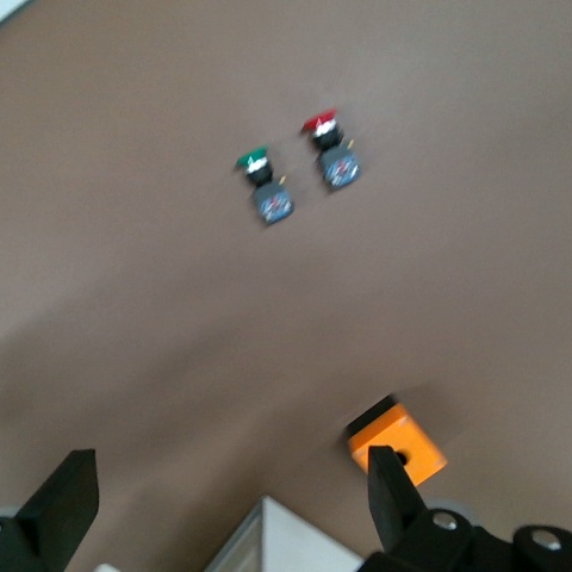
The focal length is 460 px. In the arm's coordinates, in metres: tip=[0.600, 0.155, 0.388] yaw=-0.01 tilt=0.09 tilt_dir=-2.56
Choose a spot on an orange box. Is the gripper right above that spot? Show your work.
Orange box: pixel (386, 423)
Where the gripper would land: (275, 283)
Error right in the picture ≈ 0.126 m
Error up in the picture ≈ -0.152 m
Picture right, in the arm's axes = (cos(yaw), sin(yaw)) = (cos(-0.01), sin(-0.01)) = (1.000, -0.010)
Picture up, in the arm's axes = (-sin(yaw), cos(yaw)) = (0.010, 1.000)
Move = error right × picture right + error up × picture up = 0.126 × (1.000, -0.010) + (-0.152) × (0.010, 1.000) = (0.124, -0.153) m
New position = tip + move = (0.600, 0.155) + (0.124, -0.153) = (0.724, 0.002) m
Distance to move = √(0.124² + (-0.153)²) = 0.197 m
Lined up (within 0.02 m)? 0.197 ≥ 0.02, so no
